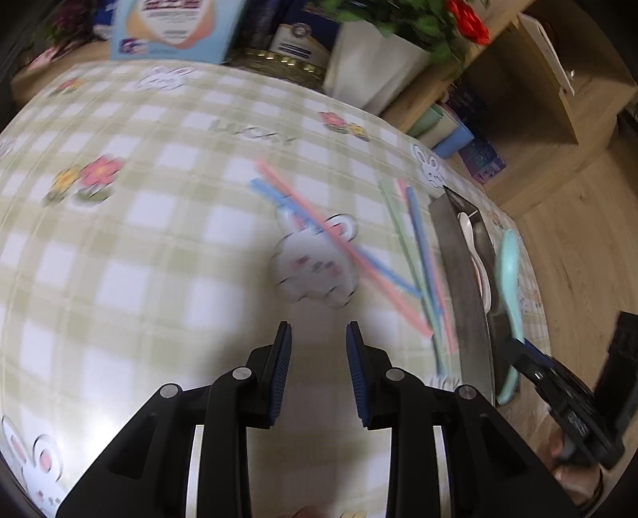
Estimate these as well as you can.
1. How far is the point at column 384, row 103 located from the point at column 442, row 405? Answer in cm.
46.5
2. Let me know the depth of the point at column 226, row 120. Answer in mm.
220
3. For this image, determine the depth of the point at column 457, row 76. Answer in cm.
25.7
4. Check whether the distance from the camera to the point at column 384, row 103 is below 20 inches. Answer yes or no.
yes
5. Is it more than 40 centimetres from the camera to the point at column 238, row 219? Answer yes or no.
no
